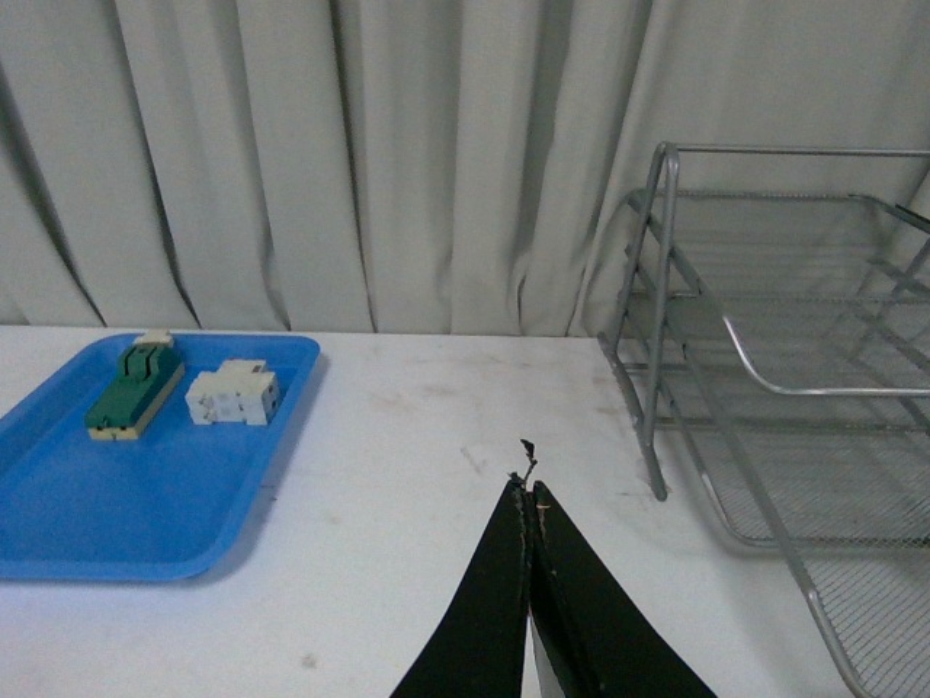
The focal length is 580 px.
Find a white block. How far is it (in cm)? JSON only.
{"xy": [233, 394], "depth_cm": 58.2}
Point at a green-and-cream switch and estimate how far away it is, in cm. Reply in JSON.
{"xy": [134, 390], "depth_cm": 59.9}
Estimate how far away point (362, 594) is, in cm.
41.1
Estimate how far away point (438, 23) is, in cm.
51.6
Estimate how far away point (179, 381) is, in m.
0.655
